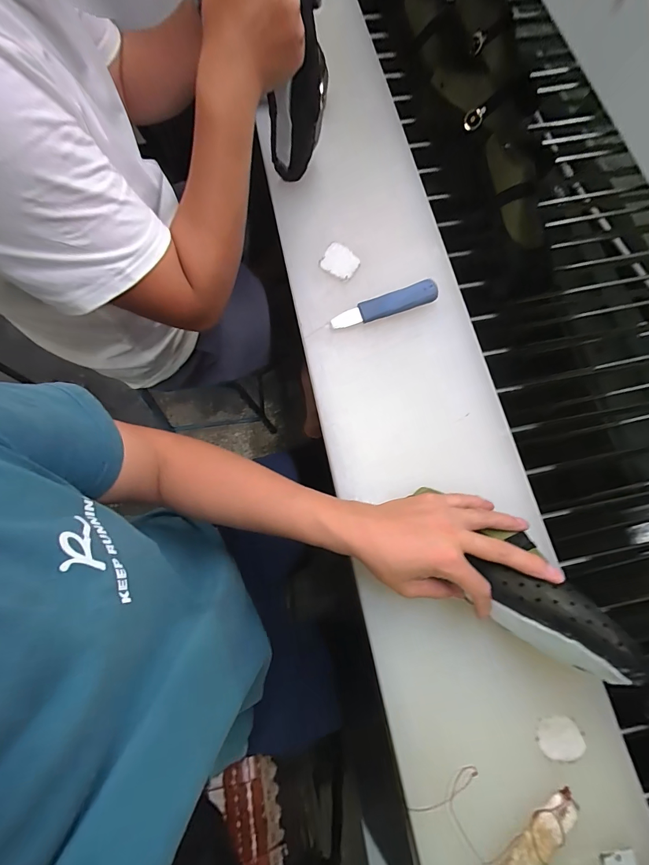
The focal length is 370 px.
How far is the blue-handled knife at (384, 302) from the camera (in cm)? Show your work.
Opposite edges: (330, 324), (437, 287)
Actual span across the line of sight ~ 15.9 cm
Span in pixels = sqrt((437 - 330)**2 + (324 - 287)**2) = 113 px
Distance = focal length * actual span / span in pixels = 370 * 15.9 / 113 = 52.1 cm
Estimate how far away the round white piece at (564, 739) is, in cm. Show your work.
Opposite edges: (536, 739), (584, 739)
Actual span across the line of sight ~ 5.0 cm
Span in pixels = 584 - 536 = 48 px
Distance = focal length * actual span / span in pixels = 370 * 5.0 / 48 = 38.5 cm
